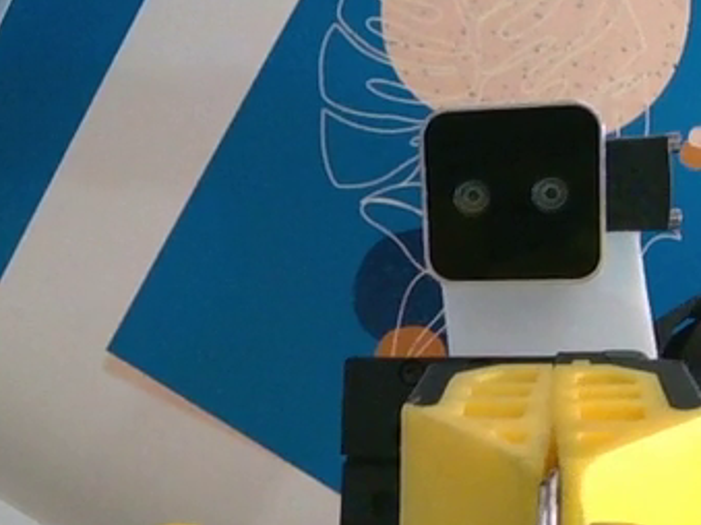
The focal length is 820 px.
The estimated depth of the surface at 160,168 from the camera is 68.5 cm.
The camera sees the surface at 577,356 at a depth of 18.6 cm.
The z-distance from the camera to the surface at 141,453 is 71.9 cm.
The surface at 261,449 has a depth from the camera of 70.4 cm.
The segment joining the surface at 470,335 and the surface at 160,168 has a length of 52.5 cm.
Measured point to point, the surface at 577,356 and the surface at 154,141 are 55.5 cm apart.
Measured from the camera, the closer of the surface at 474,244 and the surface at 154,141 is the surface at 474,244.
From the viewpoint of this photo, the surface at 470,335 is 20.5 cm away.
